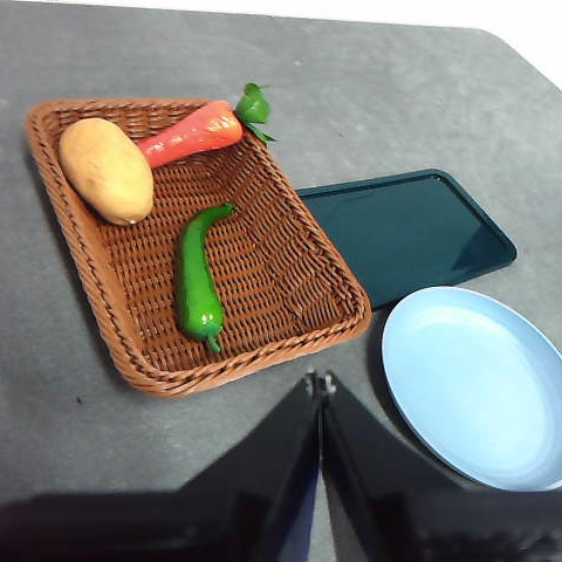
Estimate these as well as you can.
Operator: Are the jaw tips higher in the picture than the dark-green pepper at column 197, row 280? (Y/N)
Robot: N
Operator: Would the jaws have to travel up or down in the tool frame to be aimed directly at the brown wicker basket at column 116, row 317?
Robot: Down
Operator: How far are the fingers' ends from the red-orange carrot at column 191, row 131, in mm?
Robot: 406 mm
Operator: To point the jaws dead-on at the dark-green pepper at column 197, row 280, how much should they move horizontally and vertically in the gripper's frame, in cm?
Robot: 9.4 cm to the left, then 6.9 cm down
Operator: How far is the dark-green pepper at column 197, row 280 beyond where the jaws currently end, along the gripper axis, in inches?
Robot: 10.5 in
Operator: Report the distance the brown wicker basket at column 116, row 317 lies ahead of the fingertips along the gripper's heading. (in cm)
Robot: 19.5 cm
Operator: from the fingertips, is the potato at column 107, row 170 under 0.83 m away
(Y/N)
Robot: Y
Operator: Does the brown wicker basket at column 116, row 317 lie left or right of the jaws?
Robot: Left
